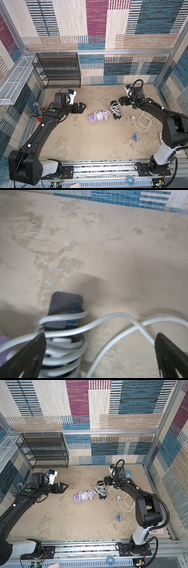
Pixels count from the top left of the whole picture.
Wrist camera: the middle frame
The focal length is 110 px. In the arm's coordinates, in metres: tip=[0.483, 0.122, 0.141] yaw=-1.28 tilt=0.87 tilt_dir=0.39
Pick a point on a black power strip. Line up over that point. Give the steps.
Black power strip: at (66, 304)
Where the gripper would land: (108, 334)
Gap right in the image ≈ -0.062 m
Gap up in the image ≈ 0.040 m
Image right, in the arm's axes = (cos(yaw), sin(yaw)) = (cos(-1.28), sin(-1.28)) = (0.287, -0.958)
Image up, in the arm's axes = (-sin(yaw), cos(yaw)) = (0.958, 0.287)
Move = gap right × image right + gap up × image up = -0.062 × (0.287, -0.958) + 0.040 × (0.958, 0.287) = (0.021, 0.071) m
Target = tip + move = (0.483, 0.122) + (0.021, 0.071) = (0.504, 0.193) m
Distance to move = √(0.021² + 0.071²) = 0.074 m
Lined up to begin with (within 0.02 m)? 0.074 ≥ 0.02, so no
